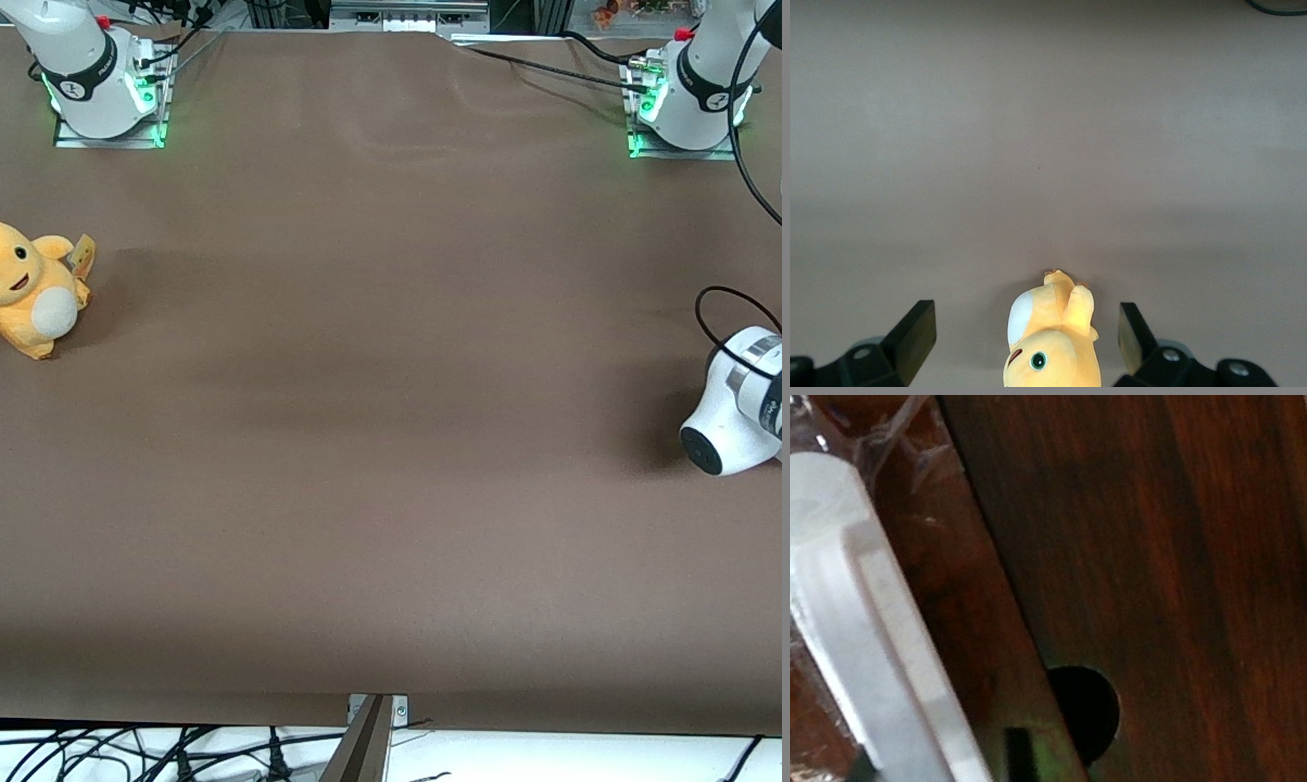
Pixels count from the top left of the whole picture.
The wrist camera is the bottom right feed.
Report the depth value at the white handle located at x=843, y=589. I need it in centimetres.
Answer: 11.6
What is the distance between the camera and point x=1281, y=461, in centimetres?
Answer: 19.3
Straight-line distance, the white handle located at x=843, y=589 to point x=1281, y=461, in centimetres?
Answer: 14.7
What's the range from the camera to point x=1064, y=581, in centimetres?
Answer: 18.1
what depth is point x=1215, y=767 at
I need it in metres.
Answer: 0.231
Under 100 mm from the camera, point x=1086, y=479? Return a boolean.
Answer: False
